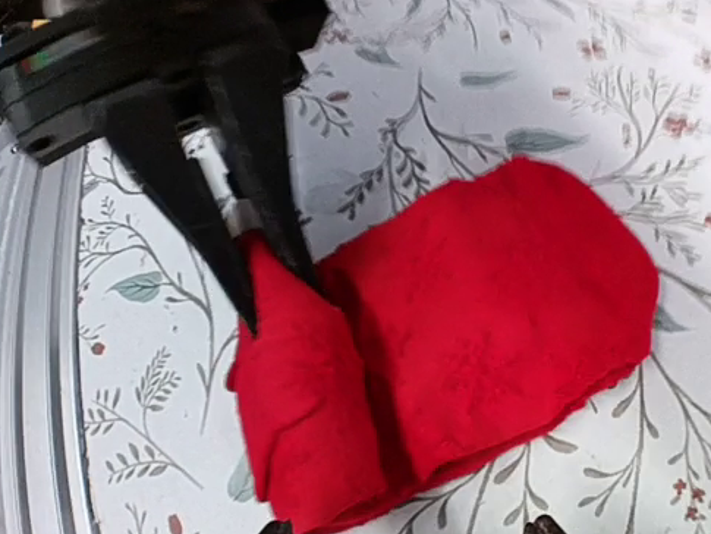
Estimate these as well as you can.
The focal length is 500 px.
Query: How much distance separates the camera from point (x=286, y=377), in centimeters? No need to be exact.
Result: 12 cm
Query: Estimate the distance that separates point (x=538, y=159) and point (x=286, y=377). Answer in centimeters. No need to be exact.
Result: 12 cm
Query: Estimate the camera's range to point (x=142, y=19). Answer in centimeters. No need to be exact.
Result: 11 cm
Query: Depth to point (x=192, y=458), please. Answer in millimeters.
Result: 157 mm
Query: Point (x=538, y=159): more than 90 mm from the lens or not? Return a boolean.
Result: true
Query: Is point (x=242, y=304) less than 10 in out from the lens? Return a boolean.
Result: true
